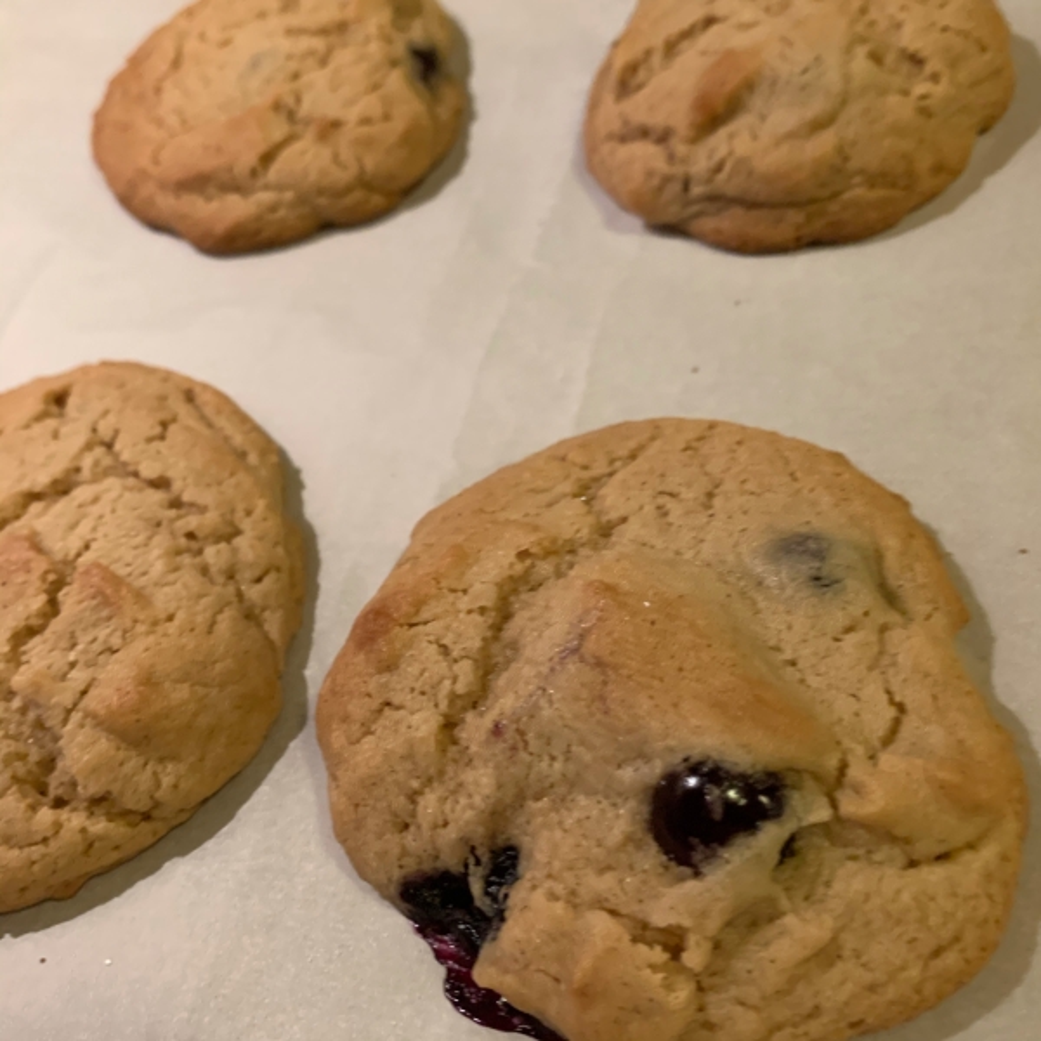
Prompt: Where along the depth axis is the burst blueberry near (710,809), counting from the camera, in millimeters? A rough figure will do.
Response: 157 millimeters.

